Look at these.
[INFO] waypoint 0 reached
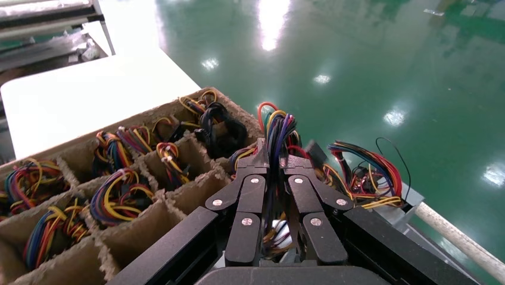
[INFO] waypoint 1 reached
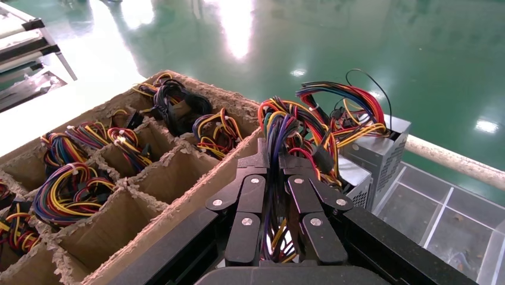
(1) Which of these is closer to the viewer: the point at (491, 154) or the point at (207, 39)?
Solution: Should be the point at (491, 154).
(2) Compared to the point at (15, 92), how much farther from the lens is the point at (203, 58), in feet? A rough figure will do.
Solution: The point at (203, 58) is farther by 3 ft.
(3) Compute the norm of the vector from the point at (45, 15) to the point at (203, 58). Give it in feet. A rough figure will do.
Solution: Just about 10 ft.
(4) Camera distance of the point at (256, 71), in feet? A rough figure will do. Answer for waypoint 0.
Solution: It's about 7 ft away.
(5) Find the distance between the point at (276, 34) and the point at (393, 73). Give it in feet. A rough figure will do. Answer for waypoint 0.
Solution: 4 ft or so.
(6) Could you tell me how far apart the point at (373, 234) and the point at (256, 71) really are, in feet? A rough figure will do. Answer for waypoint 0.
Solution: About 7 ft.
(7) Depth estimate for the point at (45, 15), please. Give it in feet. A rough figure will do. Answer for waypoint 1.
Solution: It's roughly 12 ft from the lens.
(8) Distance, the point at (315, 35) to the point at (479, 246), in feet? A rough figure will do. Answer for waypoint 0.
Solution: The distance is about 9 ft.
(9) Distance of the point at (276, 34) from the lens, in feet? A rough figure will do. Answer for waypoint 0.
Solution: About 9 ft.
